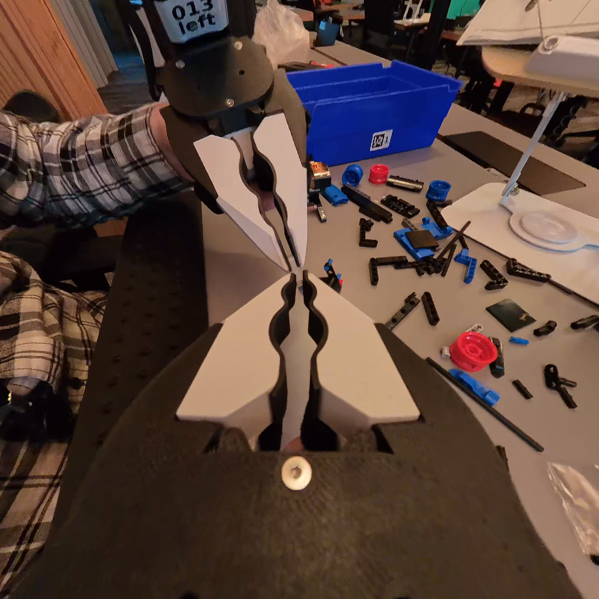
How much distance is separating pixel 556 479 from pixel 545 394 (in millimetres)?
64

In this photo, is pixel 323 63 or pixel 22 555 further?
pixel 323 63

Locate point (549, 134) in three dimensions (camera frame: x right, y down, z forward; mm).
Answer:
(1462, -965, 1468)

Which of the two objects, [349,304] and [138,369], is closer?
[349,304]

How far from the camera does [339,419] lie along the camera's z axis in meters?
0.07

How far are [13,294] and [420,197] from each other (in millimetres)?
496

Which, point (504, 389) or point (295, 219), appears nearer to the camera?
point (295, 219)

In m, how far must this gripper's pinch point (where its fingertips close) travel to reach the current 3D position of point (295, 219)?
0.04

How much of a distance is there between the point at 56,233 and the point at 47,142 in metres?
0.23

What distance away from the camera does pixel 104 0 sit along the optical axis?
4.14 metres

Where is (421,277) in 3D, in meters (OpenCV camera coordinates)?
(0.143, -0.025, 0.295)

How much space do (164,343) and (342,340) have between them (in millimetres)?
197

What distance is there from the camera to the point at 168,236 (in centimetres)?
32.1

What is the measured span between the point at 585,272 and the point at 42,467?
0.55 meters

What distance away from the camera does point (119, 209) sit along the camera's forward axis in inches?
12.24

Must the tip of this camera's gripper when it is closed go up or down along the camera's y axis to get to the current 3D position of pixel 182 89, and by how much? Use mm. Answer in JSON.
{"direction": "up", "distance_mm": 121}

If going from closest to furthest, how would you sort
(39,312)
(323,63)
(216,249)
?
1. (39,312)
2. (216,249)
3. (323,63)

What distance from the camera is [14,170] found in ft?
0.85

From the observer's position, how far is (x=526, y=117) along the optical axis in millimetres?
1839

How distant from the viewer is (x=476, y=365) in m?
0.21

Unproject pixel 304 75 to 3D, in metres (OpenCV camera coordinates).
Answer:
(0.009, -0.455, 0.510)

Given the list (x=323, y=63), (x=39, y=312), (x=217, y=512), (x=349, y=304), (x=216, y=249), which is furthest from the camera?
(x=323, y=63)

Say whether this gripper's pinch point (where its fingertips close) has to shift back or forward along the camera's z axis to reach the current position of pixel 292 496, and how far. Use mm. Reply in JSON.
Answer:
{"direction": "back", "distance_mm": 106}

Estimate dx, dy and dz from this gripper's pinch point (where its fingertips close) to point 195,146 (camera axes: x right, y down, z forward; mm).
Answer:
(-68, -84, 11)

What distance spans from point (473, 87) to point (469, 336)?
314.5 centimetres

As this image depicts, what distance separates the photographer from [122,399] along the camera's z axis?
197mm

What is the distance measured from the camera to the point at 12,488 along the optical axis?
6.41 inches
